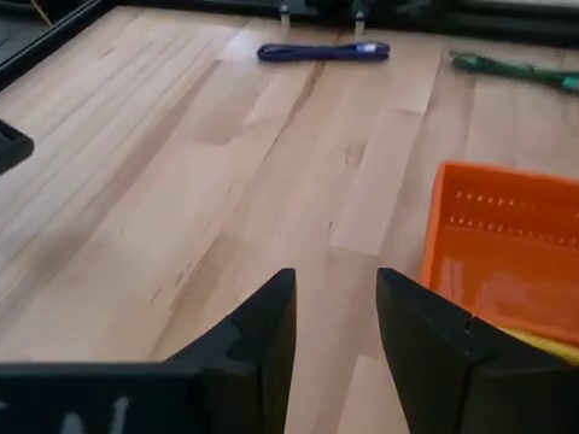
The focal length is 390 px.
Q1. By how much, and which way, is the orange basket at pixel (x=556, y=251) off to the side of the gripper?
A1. Right 17.9 centimeters.

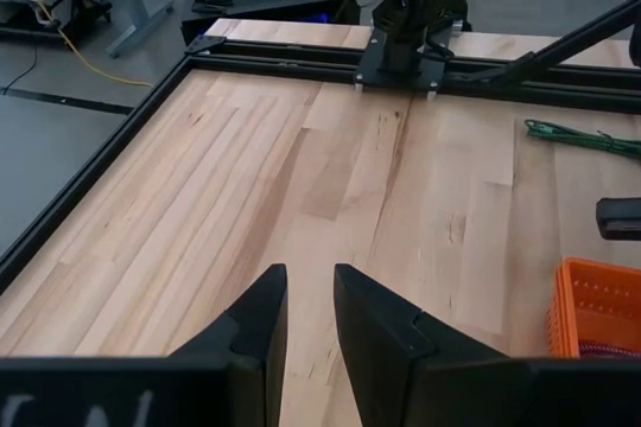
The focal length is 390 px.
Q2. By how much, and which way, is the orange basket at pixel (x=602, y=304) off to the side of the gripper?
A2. Right 27.4 centimeters.

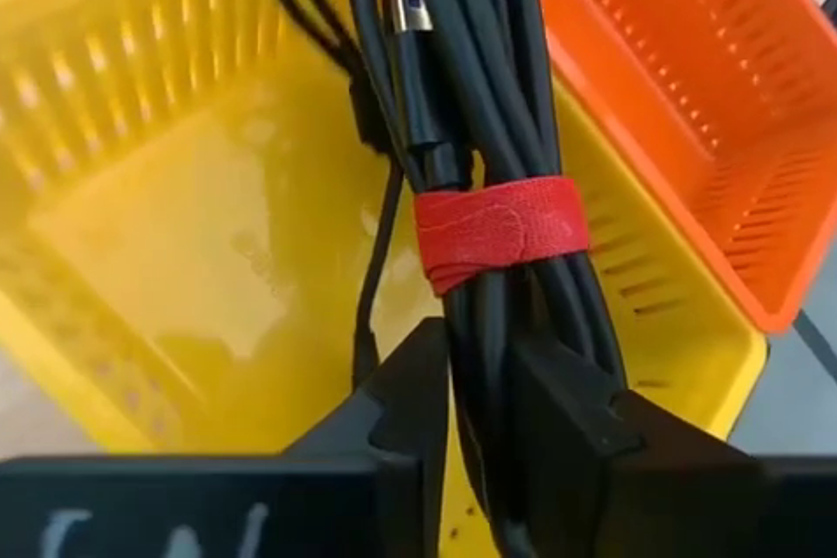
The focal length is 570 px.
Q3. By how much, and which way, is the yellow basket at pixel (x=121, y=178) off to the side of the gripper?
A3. Left 8.7 centimeters.

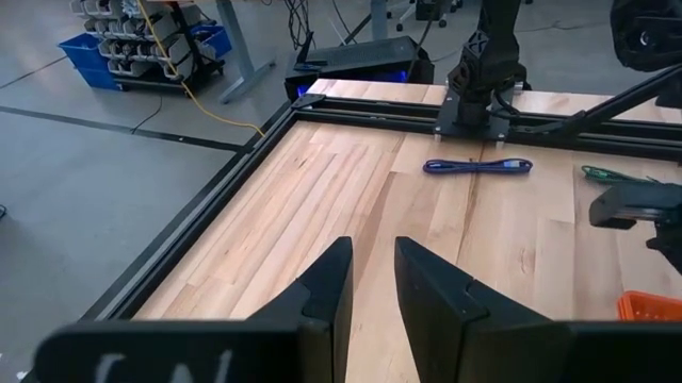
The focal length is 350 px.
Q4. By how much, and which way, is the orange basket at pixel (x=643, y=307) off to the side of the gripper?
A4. Right 27.3 centimeters.

